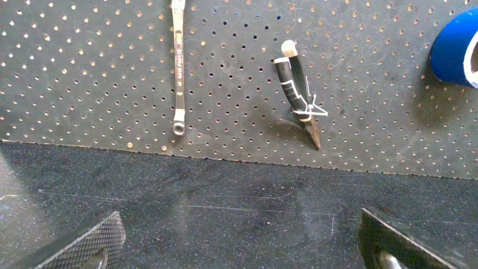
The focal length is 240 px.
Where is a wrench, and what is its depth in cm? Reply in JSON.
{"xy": [178, 67], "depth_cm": 31.0}
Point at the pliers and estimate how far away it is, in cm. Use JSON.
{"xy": [299, 94], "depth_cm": 29.2}
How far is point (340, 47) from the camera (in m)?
0.306
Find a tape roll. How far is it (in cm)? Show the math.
Location: (456, 48)
Endpoints: (453, 18), (453, 83)
Size in the image = 83 − 18 = 65 px
Physical size ≈ 7.7 cm
Distance from the camera = focal length × physical size ÷ size in the image = 240 × 7.7 ÷ 65 = 28.4 cm
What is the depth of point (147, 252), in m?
0.239
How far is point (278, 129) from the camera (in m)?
0.356
